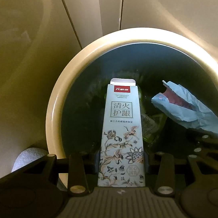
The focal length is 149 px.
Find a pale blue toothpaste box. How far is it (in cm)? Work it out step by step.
Position in the image: (121, 128)
Edge pixels: (102, 132), (141, 132)
Apparent span = 141 − 102 = 39 px
True span ≈ 3.6 cm
Distance from the camera = focal length × true span / apparent span = 149 × 3.6 / 39 = 13.8 cm
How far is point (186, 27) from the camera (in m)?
0.198
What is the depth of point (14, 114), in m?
0.157
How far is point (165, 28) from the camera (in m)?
0.226
